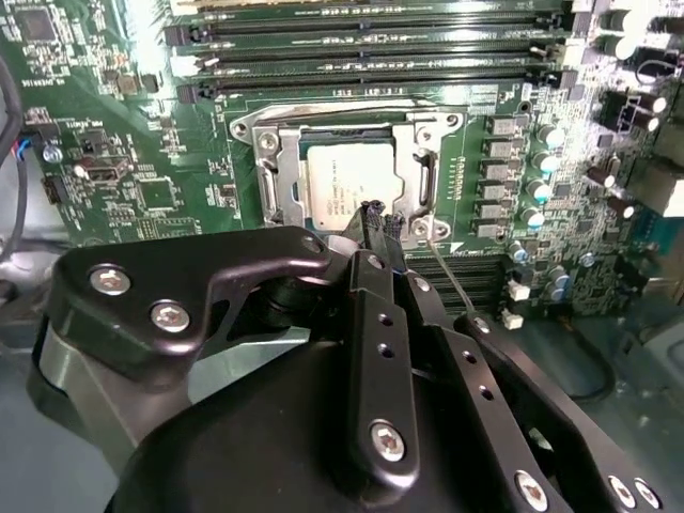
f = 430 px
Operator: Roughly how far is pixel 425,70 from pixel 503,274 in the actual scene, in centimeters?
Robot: 11.0 cm.
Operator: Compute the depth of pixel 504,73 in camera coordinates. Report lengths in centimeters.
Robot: 17.6 cm.
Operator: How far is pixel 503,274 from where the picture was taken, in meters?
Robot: 0.220 m.
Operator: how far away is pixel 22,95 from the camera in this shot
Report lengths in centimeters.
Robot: 17.9 cm.
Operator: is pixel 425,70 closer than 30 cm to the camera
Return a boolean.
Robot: True
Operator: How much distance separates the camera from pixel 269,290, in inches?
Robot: 4.3 in.
